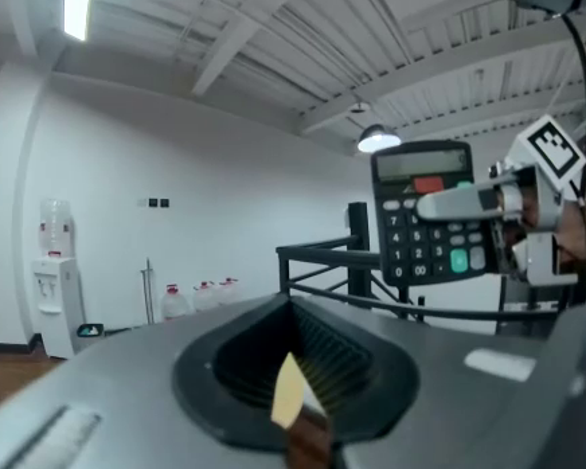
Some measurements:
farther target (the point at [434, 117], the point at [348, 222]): point at [434, 117]
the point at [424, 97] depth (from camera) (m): 2.36
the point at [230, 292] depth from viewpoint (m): 2.17
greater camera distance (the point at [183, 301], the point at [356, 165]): point at [356, 165]
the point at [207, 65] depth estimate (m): 1.39
